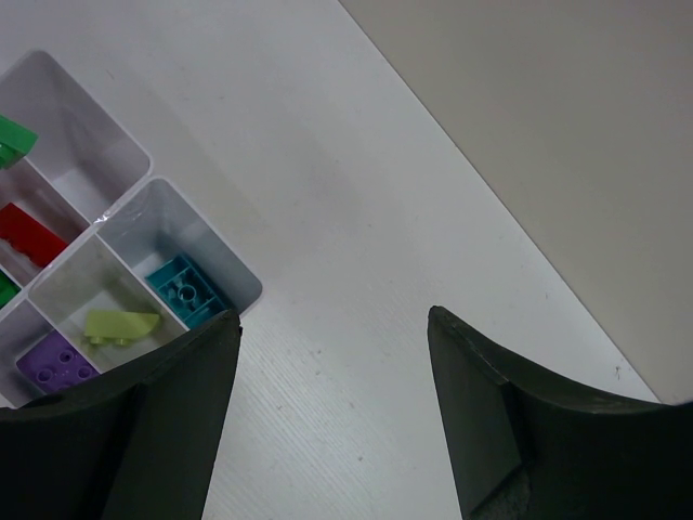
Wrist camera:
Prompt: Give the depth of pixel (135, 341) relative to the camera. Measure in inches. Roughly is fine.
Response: 13 inches

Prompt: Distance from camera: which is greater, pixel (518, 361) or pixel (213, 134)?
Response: Pixel (213, 134)

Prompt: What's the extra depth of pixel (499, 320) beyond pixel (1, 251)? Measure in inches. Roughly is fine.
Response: 6 inches

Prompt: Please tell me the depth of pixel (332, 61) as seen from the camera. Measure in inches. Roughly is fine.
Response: 19 inches

